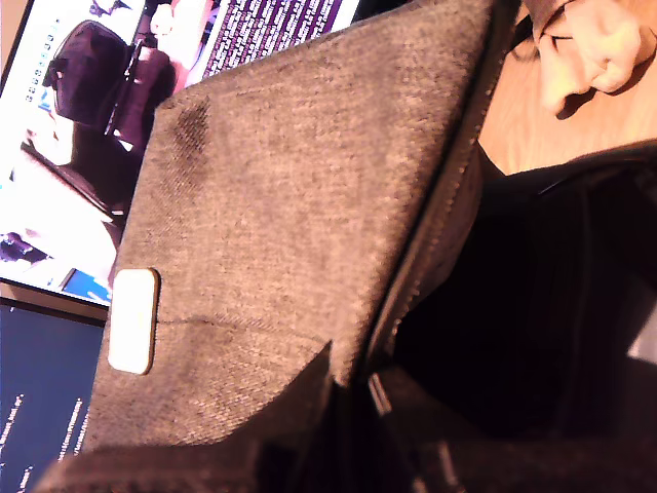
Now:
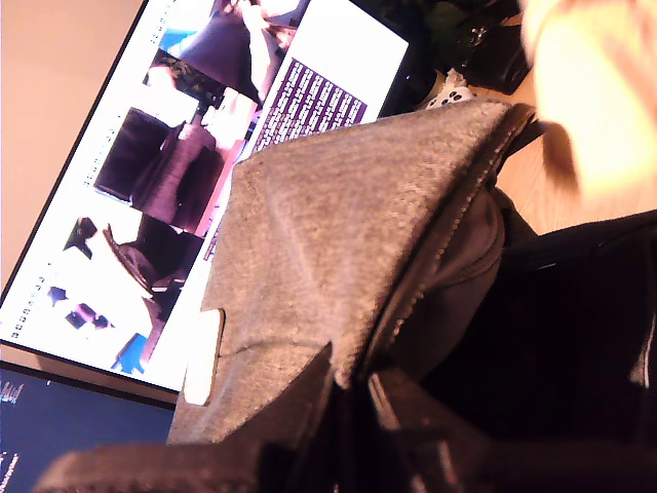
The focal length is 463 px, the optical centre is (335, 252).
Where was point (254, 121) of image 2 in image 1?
[210, 21]
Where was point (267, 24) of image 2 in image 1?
out of view
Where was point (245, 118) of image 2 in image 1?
[200, 19]
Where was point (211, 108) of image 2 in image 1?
[164, 6]
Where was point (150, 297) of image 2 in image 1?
[110, 221]
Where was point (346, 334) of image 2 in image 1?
moved
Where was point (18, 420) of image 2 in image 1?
out of view
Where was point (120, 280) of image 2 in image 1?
[76, 203]
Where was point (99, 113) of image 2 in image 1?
[35, 18]
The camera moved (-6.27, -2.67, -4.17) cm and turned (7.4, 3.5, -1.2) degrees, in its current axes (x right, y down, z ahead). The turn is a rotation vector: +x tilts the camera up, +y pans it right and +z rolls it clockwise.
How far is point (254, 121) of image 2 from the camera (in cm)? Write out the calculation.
Match in image 1: (210, 21)
Lens distortion: small
Without the rotation = (210, 21) rotated by (-7.4, -3.5, 1.2) degrees = (191, 86)
Disparity in x = 191 - 254 = -63 px
Pixels from centre = 191 - 335 = -144 px
Depth = (focal length × move right - pixels from centre × move ahead) / disparity = (463 × (-6.27) - (-144) × (-4.17)) / (-63) = (-2903.01 - 600.48) / (-63) = -3503.49 / (-63) = 55.6 cm
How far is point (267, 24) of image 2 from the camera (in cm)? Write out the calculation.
Match in image 1: out of view, so can't triangulate
Estimated depth ≈ 55.5 cm
